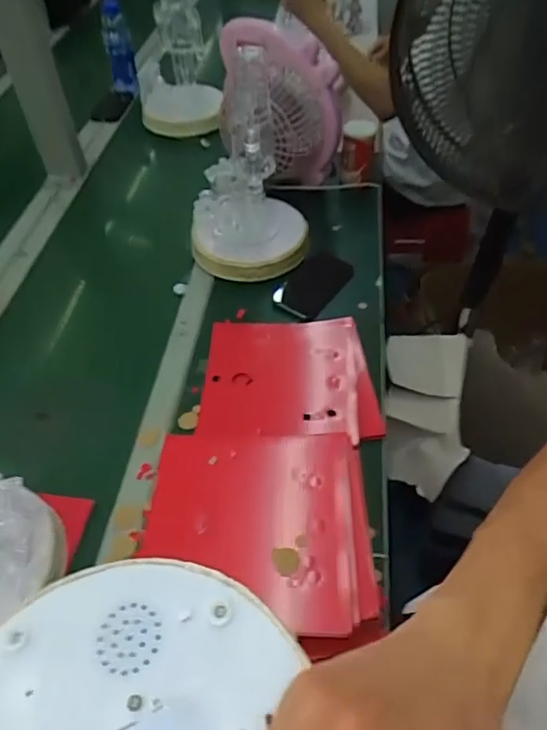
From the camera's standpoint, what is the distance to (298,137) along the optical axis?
1017mm

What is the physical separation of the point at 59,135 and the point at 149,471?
2.762 ft

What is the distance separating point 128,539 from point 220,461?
15.1 cm

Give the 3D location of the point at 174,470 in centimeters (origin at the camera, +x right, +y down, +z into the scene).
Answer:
(-11.8, 12.6, 65.0)

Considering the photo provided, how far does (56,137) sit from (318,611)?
3.624 feet

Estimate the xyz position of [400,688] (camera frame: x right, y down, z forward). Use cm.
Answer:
(5.0, 12.7, 21.3)

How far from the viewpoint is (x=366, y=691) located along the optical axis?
0.693ft

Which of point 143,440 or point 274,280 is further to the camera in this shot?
point 274,280

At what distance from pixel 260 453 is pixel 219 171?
56.2 centimetres

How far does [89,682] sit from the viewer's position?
27.0 centimetres

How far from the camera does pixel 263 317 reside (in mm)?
906

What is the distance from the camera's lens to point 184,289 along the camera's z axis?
3.164 ft

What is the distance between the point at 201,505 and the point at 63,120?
949 millimetres

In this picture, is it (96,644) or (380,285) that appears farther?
(380,285)

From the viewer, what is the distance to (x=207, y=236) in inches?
36.79

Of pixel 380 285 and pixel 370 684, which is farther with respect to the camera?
pixel 380 285

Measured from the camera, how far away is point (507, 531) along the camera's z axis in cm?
31.0

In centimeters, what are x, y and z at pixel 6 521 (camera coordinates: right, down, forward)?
(-28.4, 16.6, 57.9)

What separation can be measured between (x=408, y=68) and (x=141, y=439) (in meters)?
0.574

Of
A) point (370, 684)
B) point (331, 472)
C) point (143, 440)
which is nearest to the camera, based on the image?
point (370, 684)

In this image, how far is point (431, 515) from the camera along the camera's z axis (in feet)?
3.436

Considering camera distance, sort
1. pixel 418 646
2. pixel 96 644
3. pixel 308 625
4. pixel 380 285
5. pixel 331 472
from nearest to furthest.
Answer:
pixel 418 646
pixel 96 644
pixel 308 625
pixel 331 472
pixel 380 285

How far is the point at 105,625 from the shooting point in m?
0.286
